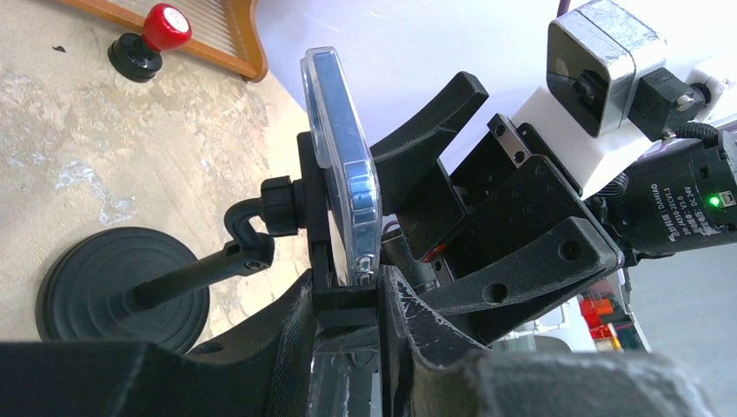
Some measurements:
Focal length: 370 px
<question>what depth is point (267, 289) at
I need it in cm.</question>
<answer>40.8</answer>
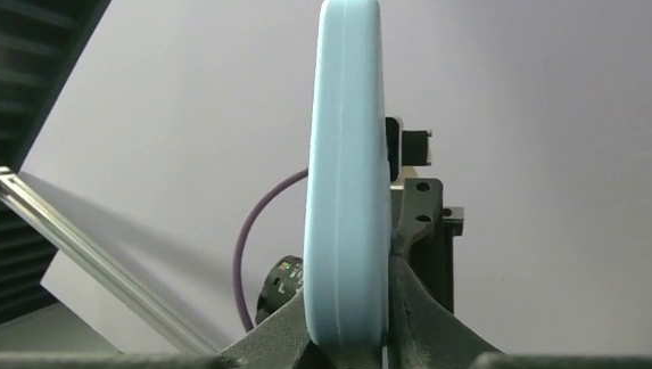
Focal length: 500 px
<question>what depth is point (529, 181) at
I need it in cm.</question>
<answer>61.9</answer>
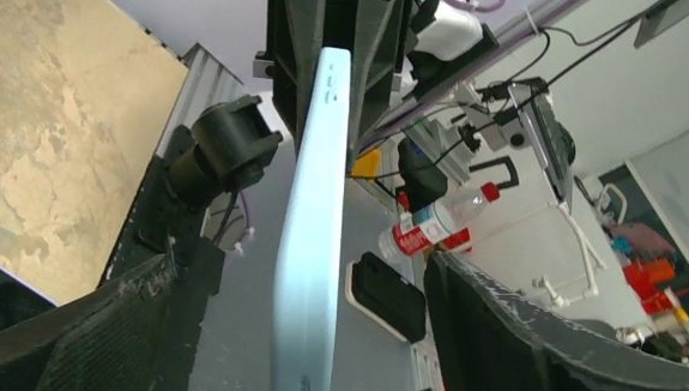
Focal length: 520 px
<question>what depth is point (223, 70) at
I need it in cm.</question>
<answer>83.1</answer>
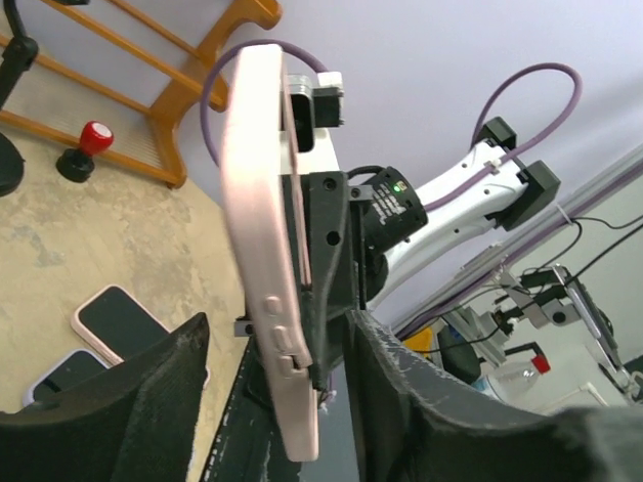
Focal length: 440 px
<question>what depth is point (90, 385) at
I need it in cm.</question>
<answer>8.6</answer>
